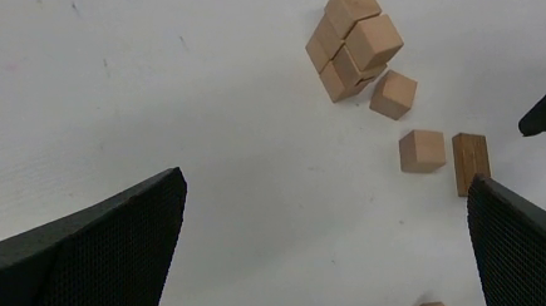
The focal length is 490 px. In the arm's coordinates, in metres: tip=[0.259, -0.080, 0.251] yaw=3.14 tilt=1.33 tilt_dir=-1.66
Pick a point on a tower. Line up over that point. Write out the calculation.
Tower: pixel (350, 42)
Spot straight below the gripper: (222, 275)
Offset right in the picture: about 0.072 m
Offset up in the picture: about 0.176 m
Picture right, in the arm's axes = (cos(yaw), sin(yaw)) = (cos(3.14), sin(3.14)) = (-1.000, 0.002)
Picture up, in the arm's axes = (-sin(yaw), cos(yaw)) = (-0.002, -1.000)
Move = offset right * picture right + offset up * picture up = 0.072 * (-1.000, 0.002) + 0.176 * (-0.002, -1.000) = (-0.072, -0.176) m
New position = tip + move = (0.259, -0.080) + (-0.072, -0.176) = (0.187, -0.256) m
Distance to move = sqrt((-0.072)^2 + (-0.176)^2) = 0.190 m
Already lined up (within 0.02 m)? 0.190 >= 0.02, so no
